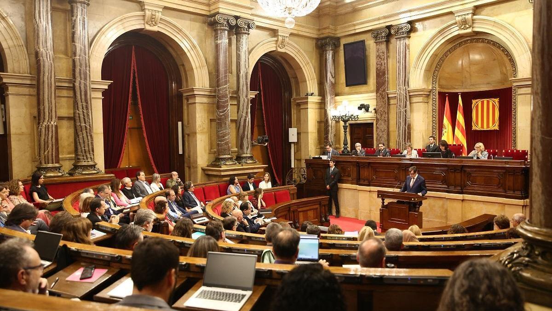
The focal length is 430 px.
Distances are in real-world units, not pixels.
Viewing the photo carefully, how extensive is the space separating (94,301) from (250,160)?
29.4 feet

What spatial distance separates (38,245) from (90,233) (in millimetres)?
766

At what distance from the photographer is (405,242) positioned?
13.0ft

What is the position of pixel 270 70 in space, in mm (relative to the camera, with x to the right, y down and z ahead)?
(-167, -2672, 13586)

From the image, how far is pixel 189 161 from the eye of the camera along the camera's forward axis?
11242mm

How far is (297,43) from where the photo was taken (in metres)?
13.2

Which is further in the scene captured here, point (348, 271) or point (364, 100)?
point (364, 100)

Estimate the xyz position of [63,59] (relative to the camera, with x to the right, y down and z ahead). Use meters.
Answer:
(-4.28, -1.94, 8.68)

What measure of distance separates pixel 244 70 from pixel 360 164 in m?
3.90

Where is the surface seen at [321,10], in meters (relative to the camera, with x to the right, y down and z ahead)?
(1.42, -4.50, 13.39)

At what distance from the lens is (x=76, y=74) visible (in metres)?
8.56

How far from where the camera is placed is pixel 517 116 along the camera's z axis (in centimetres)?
1004

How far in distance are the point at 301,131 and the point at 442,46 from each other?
485 cm

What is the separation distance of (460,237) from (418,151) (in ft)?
20.4

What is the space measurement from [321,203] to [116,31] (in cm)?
584

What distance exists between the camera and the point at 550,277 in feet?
6.41

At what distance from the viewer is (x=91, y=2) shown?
29.8 feet

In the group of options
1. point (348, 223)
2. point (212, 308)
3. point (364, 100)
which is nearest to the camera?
point (212, 308)

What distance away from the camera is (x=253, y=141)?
1313cm

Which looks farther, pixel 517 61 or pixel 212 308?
pixel 517 61

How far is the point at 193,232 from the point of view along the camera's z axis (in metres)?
4.71

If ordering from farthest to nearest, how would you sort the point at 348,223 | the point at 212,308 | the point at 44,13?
1. the point at 348,223
2. the point at 44,13
3. the point at 212,308

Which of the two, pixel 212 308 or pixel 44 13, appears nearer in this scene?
pixel 212 308
